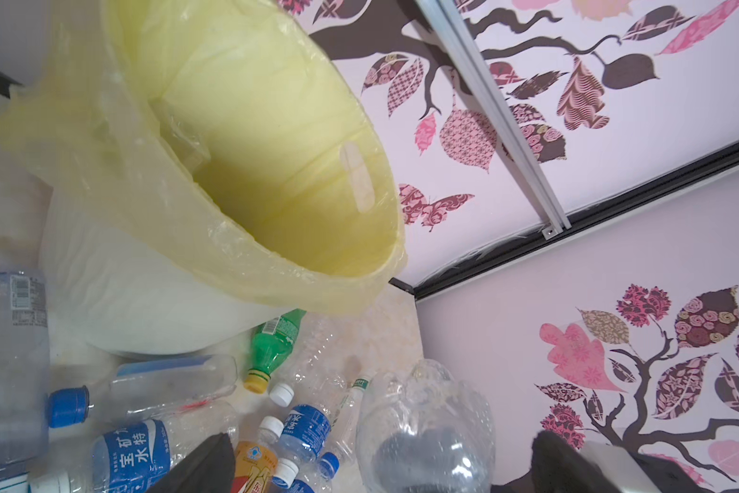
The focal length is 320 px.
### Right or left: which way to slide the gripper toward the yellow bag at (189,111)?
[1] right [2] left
2

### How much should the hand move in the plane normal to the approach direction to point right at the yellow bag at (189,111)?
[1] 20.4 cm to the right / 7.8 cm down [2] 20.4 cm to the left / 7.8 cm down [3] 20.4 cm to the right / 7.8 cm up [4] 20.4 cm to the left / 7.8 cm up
4

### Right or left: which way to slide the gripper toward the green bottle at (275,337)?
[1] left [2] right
1

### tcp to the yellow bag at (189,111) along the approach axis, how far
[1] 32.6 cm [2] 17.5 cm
1

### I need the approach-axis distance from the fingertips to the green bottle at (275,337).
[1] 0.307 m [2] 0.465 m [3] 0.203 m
1

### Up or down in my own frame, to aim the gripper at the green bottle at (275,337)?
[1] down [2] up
1

